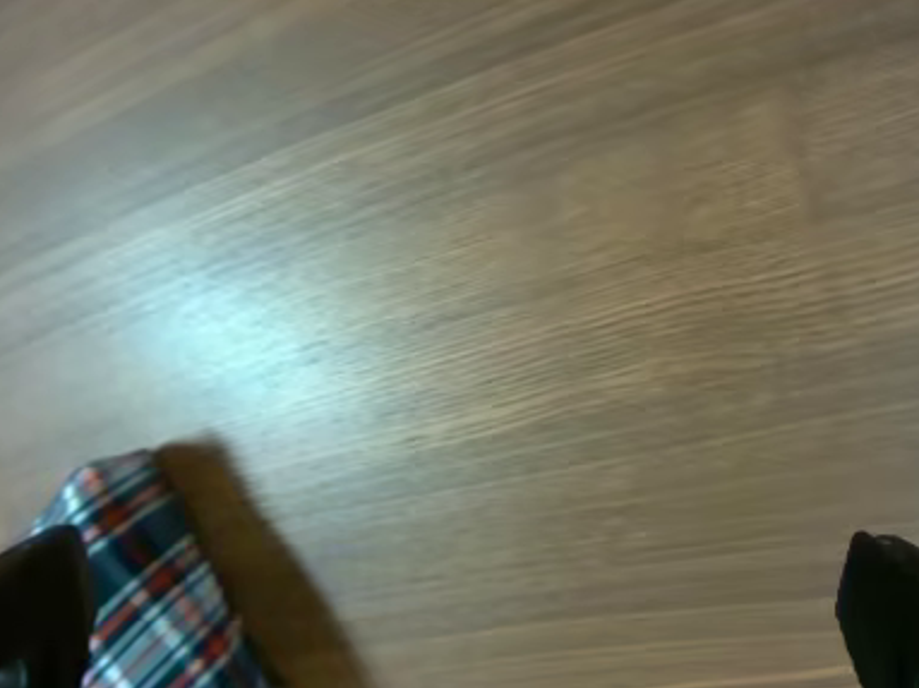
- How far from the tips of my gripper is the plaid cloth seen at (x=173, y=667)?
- From the end effector fingertips to the plaid cloth it is 31.3 centimeters.
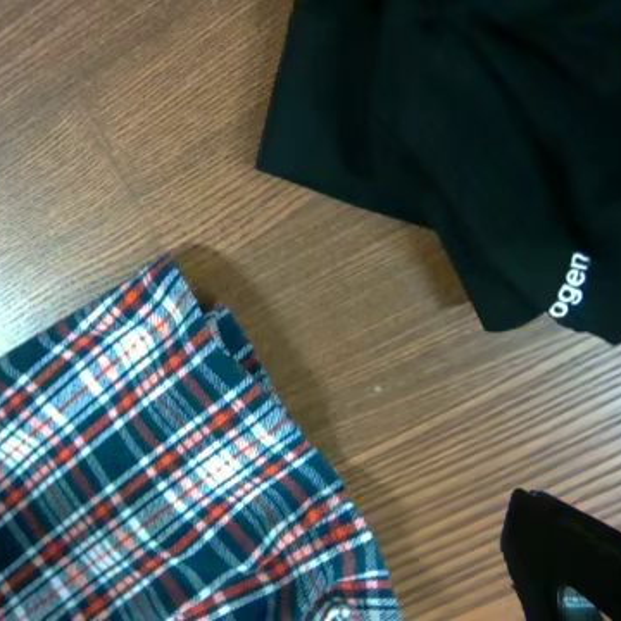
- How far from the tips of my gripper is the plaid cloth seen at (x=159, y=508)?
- From the end effector fingertips to the plaid cloth it is 20.6 centimeters.
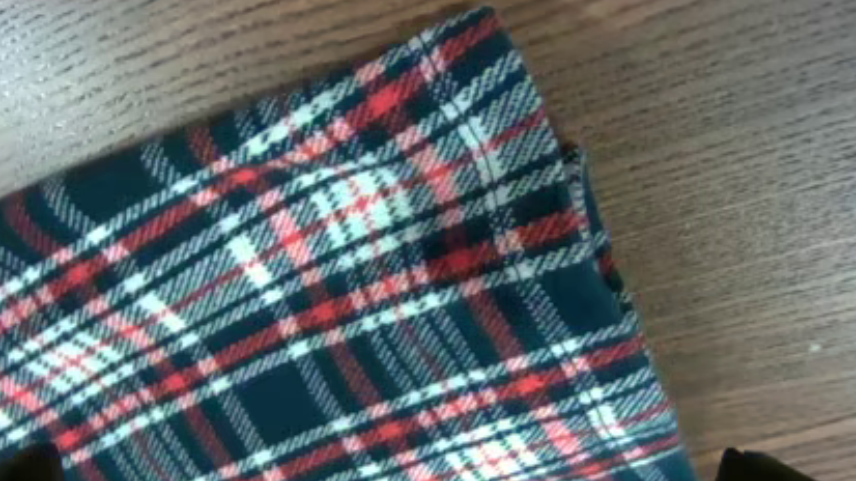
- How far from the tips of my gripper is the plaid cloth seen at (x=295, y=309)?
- From the end effector fingertips to the plaid cloth it is 7.4 centimeters.
